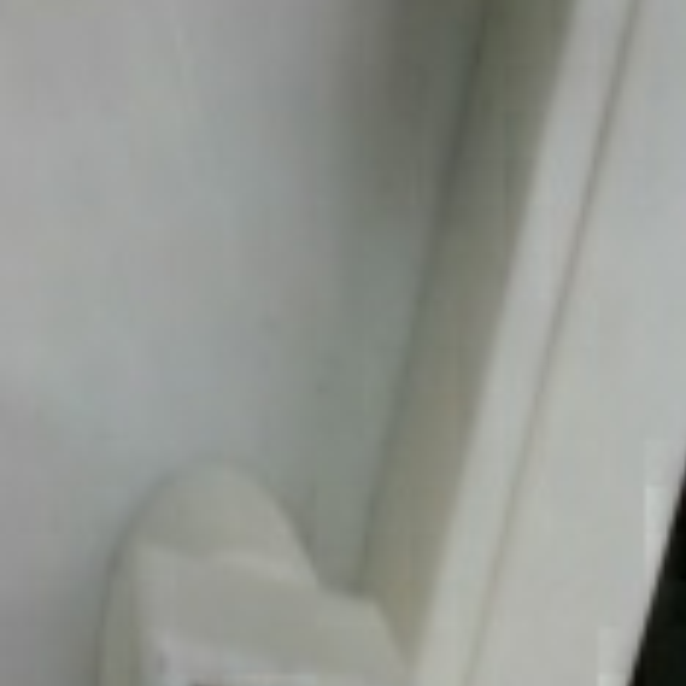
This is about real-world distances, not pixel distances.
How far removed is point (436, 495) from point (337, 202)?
3.0cm

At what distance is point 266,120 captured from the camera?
133mm

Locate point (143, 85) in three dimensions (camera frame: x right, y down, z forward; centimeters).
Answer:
(-2.8, -2.0, 12.8)

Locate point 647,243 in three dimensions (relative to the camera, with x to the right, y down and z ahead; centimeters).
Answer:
(3.7, -0.7, 12.1)

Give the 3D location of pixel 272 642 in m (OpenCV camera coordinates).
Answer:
(-0.007, 0.017, 0.092)

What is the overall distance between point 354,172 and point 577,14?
3.5 centimetres

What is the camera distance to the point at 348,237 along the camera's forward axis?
0.138 meters

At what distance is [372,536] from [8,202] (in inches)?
2.35

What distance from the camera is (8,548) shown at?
0.424 feet

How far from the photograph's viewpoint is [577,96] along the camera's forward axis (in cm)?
11.7

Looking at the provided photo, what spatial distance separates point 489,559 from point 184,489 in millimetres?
43

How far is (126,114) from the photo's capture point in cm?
12.8

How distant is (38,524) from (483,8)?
78 mm

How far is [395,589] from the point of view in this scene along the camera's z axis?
0.421 ft

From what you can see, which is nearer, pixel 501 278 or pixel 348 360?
pixel 501 278

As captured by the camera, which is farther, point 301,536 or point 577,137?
point 301,536

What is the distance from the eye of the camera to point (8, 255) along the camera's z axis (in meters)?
0.126

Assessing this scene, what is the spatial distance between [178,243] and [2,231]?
0.025 m

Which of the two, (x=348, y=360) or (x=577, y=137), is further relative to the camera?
(x=348, y=360)

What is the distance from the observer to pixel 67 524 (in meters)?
0.131

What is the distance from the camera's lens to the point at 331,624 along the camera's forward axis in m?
0.094
